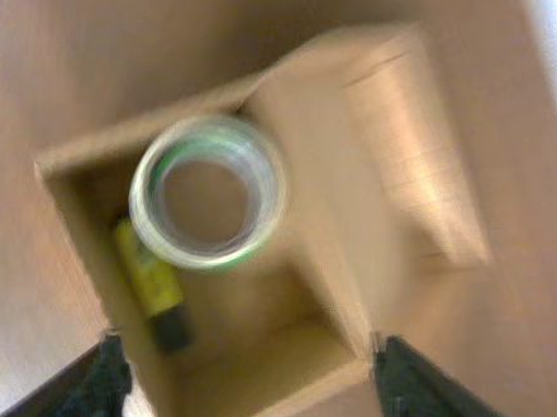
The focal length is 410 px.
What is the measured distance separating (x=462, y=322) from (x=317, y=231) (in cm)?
20.5

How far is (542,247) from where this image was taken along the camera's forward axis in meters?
0.392

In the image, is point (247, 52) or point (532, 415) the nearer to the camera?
point (247, 52)

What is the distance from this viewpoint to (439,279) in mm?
373

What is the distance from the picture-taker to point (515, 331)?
0.395m

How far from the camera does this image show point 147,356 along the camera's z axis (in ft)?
0.872

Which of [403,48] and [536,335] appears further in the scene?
[536,335]

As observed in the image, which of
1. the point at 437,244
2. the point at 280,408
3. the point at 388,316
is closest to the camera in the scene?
the point at 280,408

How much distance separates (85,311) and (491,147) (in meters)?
0.365

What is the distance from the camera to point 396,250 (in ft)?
1.077

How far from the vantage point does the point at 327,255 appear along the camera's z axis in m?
0.264

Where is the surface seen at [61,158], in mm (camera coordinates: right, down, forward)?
(-108, -25, 198)

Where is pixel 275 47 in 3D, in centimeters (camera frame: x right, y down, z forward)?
(-0.3, -12.5, 31.7)

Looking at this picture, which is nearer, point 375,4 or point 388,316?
point 388,316

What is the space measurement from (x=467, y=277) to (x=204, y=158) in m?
0.255

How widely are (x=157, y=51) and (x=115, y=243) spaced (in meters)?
0.147

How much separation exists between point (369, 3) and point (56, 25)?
0.781ft

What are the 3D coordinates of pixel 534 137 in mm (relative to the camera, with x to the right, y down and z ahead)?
(228, -64, 377)

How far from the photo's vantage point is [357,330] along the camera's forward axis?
0.851 ft

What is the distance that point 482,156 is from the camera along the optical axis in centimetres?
36.8

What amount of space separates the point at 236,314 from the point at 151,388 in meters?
0.105

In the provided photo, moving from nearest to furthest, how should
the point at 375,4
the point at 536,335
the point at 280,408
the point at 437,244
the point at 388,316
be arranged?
the point at 280,408
the point at 388,316
the point at 375,4
the point at 437,244
the point at 536,335

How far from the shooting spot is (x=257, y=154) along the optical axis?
23.3cm
